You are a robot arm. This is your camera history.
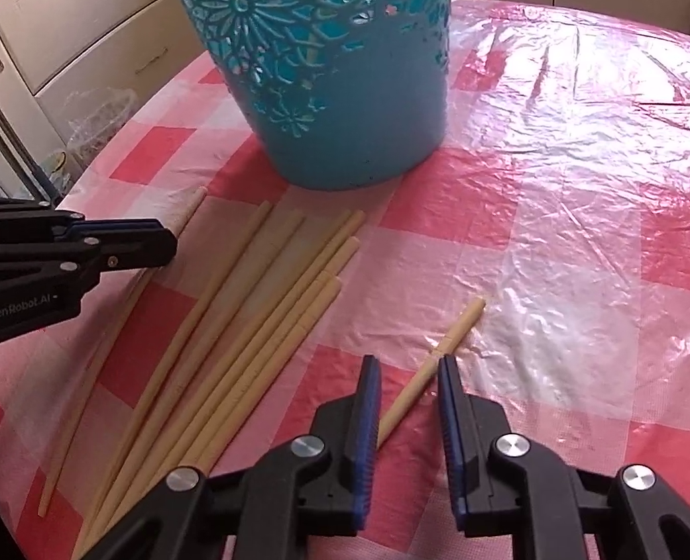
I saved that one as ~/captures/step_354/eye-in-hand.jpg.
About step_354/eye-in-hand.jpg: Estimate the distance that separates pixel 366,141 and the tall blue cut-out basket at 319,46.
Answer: Approximately 51mm.
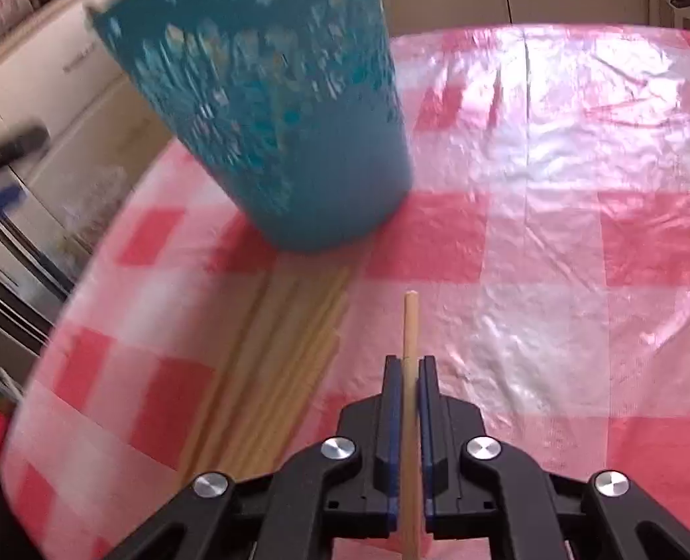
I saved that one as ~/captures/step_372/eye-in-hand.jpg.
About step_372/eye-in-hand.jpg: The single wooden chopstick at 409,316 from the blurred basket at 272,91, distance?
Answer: Around 96mm.
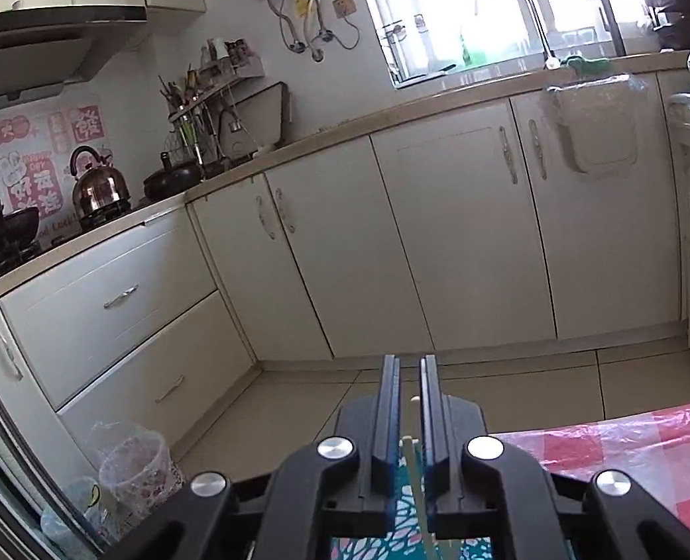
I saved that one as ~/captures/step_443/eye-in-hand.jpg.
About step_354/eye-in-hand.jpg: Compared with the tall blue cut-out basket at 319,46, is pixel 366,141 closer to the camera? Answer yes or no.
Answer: No
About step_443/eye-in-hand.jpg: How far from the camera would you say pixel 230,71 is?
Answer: It's about 1568mm away.
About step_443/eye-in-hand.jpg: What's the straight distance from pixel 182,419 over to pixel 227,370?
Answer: Around 276mm.
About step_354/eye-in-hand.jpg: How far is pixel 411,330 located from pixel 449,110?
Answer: It's about 133mm.
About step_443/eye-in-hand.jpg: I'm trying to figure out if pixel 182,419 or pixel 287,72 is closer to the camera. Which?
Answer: Pixel 182,419 sits closer.
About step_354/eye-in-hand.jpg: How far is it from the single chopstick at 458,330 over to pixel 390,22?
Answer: Just about 112mm.
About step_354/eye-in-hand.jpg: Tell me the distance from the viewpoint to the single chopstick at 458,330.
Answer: 135mm.
